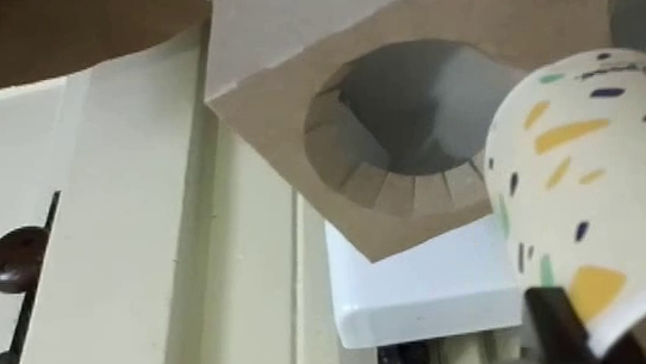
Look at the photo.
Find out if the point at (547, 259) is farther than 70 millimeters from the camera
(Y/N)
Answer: Y
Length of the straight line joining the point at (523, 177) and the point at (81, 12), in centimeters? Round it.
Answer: ~46 centimeters
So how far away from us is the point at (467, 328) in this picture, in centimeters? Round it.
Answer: ~41 centimeters
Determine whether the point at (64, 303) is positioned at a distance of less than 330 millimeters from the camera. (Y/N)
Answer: N
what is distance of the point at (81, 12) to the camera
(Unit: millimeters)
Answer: ~595 millimeters
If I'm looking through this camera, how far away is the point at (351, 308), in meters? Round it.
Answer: ~0.41 meters
